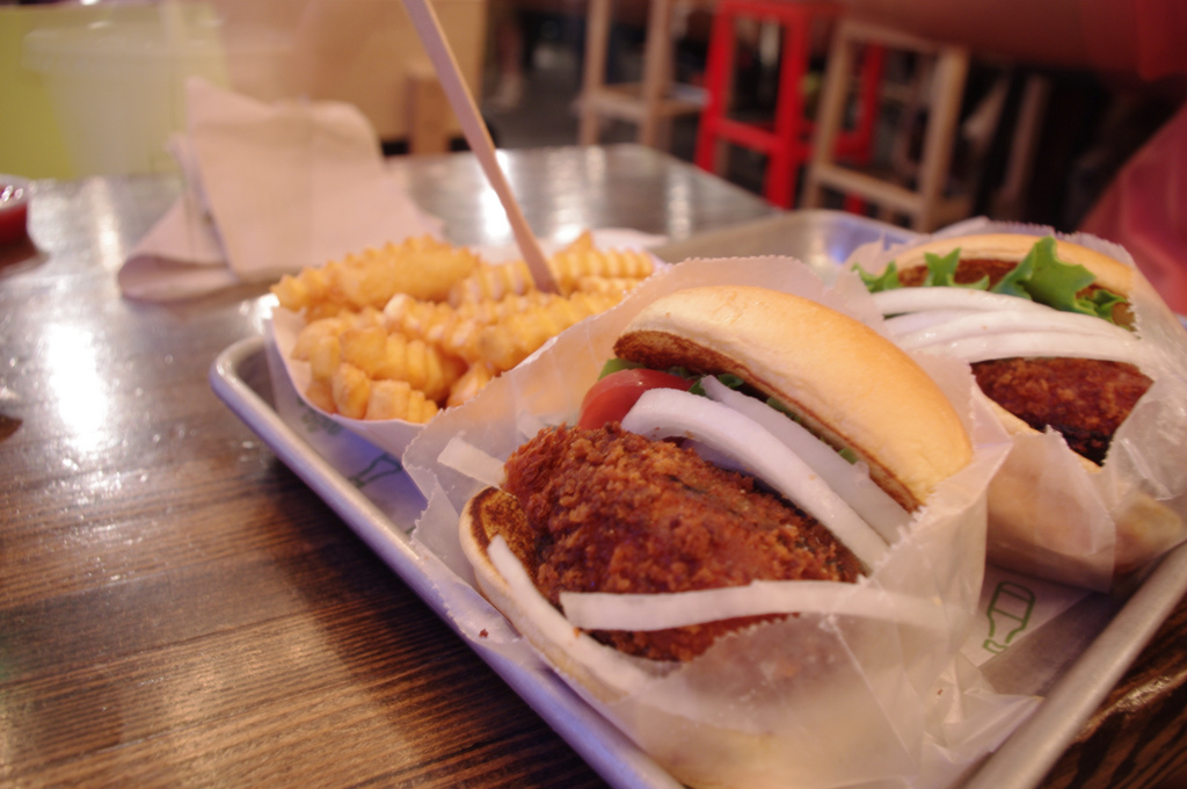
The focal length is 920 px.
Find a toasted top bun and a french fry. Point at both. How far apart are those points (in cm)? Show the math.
Toasted top bun: at (813, 376), depth ≈ 23.1 cm
French fry: at (536, 328), depth ≈ 30.2 cm
Difference across the image ≈ 7.6 cm
Depth difference = 30.2 - 23.1 = 7.1 cm
Straight-line distance = √(difference across the image² + depth difference²) = √(7.6² + 7.1²) = 10.4 cm
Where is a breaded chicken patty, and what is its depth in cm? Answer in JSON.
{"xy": [657, 527], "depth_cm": 21.3}
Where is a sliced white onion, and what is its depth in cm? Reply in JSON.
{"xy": [745, 606], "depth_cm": 19.4}
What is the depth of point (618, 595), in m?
0.206
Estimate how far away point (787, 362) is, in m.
0.234
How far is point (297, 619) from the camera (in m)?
0.247
